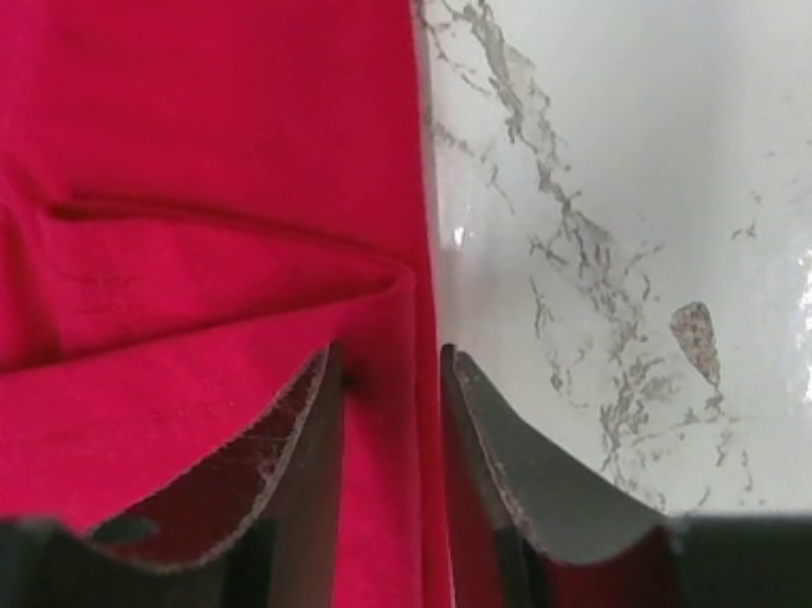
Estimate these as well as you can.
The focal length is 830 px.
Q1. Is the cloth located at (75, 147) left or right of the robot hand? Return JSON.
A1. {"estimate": "left"}

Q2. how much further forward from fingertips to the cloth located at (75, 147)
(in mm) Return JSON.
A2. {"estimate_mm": 45}

